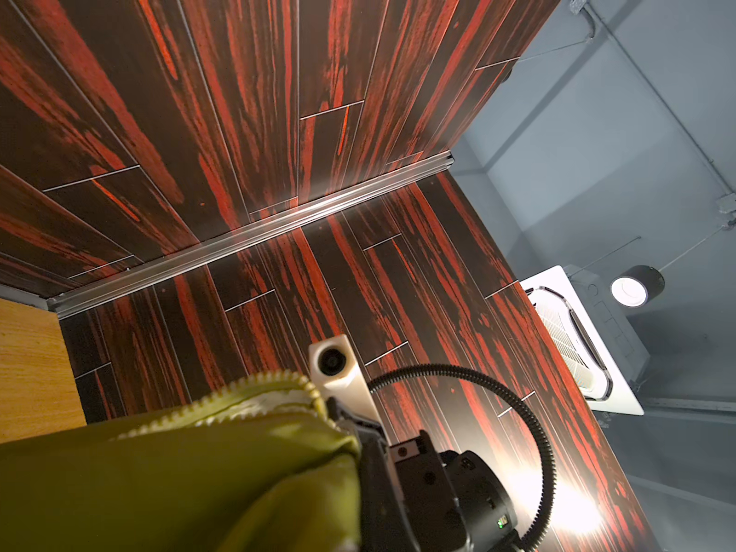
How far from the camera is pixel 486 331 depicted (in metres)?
0.748

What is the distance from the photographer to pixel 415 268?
75.9cm

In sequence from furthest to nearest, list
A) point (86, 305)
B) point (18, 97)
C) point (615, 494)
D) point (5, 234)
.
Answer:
point (615, 494)
point (86, 305)
point (5, 234)
point (18, 97)

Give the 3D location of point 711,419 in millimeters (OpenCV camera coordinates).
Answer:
(1975, 775, 1854)

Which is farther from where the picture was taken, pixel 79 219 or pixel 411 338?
pixel 411 338

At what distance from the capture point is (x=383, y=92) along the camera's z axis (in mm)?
505

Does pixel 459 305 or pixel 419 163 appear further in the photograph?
pixel 419 163

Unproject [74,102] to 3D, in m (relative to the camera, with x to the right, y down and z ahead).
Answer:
(-0.287, -0.158, 0.293)

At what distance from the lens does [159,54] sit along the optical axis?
0.294 meters

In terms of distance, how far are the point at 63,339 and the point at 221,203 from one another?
1.163 feet

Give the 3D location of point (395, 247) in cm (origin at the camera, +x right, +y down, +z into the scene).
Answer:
(6.7, -6.5, 76.7)

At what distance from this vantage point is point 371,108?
52.8 centimetres

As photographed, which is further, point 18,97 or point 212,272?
point 212,272

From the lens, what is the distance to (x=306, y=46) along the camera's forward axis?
36.6 centimetres

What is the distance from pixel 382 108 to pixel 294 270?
1.178 ft

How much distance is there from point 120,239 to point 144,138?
0.229 metres

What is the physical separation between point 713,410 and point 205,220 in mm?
2738

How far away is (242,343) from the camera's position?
631 mm

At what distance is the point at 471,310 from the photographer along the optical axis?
755mm

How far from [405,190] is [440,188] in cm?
10.0

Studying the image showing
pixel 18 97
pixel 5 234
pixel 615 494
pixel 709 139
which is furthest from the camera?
pixel 709 139

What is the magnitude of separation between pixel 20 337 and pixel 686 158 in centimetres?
299.5

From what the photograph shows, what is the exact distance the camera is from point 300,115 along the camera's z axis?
0.460 meters
